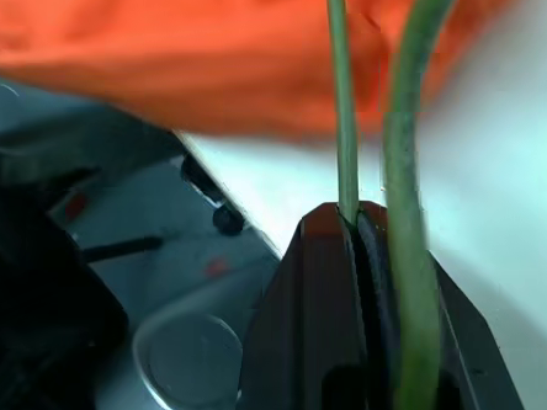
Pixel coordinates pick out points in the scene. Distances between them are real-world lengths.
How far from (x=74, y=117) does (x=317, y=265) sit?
0.344 meters

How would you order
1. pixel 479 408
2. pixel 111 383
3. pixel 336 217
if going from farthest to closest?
1. pixel 111 383
2. pixel 336 217
3. pixel 479 408

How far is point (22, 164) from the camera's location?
0.348 meters

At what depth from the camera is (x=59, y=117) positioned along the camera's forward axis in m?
0.361

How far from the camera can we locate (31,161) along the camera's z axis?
1.157ft

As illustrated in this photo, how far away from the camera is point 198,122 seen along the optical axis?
155 millimetres

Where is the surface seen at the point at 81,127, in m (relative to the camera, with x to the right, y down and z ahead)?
(-0.146, -0.060, 0.373)

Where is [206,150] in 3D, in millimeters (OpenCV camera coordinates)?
(-22, -18, 163)

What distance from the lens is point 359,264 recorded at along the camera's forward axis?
75mm

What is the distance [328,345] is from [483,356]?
0.021m

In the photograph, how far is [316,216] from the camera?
0.081m

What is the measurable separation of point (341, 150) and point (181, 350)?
22.9 cm

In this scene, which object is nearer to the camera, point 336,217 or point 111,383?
point 336,217

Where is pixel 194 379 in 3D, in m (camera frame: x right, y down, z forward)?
(-0.044, 0.097, 0.277)

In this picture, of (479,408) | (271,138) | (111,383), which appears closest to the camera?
(479,408)

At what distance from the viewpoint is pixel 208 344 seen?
0.293m

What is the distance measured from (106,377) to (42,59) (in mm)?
187

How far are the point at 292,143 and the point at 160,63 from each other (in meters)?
0.047

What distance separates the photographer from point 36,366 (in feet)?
0.858

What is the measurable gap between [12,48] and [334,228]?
154 millimetres

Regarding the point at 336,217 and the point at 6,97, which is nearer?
the point at 336,217

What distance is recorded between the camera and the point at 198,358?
0.938ft
